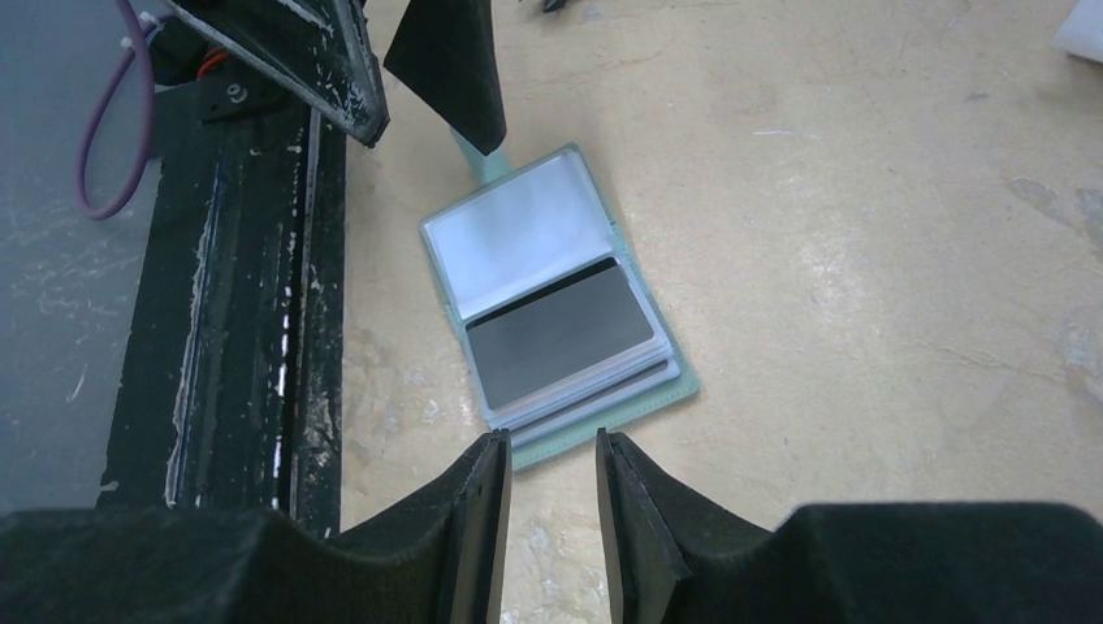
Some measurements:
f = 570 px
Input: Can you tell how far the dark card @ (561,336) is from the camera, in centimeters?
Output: Its depth is about 28cm.
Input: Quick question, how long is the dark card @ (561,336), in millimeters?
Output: It's about 85mm long.
